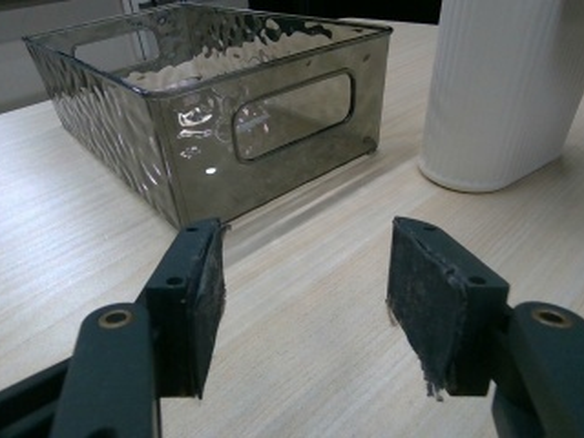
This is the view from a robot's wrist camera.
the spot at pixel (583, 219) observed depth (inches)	8.2
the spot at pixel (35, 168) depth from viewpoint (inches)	11.4
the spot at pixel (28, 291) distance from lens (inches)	7.3
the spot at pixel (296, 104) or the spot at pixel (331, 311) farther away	spot at pixel (296, 104)
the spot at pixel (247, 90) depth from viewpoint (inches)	7.2
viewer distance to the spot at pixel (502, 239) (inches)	7.8
